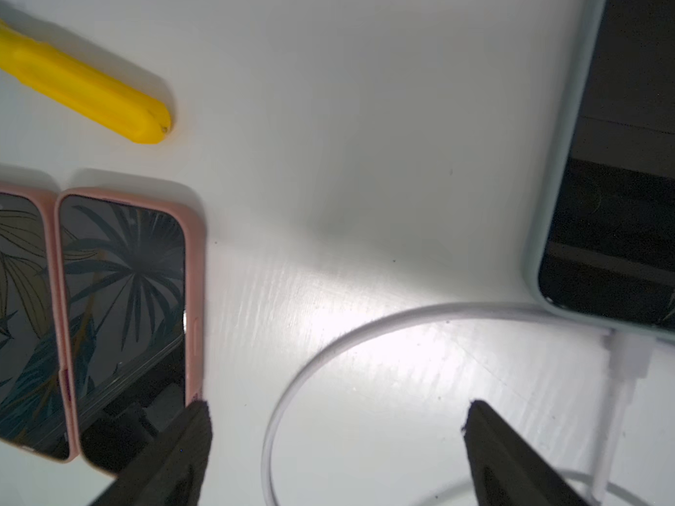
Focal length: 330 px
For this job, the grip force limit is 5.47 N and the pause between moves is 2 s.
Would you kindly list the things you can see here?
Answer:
I can see two pink-edged, phone-like objects, a yellow handle-like object, a dark-screened device with a pale blue-green edge, a white cable, and two dark gripper fingers on a white surface.
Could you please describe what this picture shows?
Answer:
A gripper is held over a white surface with two pink-edged, phone-like objects on the left, a yellow handle-like object at the upper left, and a dark-screened device on the right with a white cable plugged into it.
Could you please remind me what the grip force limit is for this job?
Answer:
The grip force limit for this job is 5.47 N.
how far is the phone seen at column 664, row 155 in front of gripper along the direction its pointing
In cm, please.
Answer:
3.4
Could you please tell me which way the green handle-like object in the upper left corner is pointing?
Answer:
The handle-like object in the upper left corner is yellow rather than green, and its rounded end points down and to the right.
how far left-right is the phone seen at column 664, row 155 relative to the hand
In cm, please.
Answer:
right: 9.6
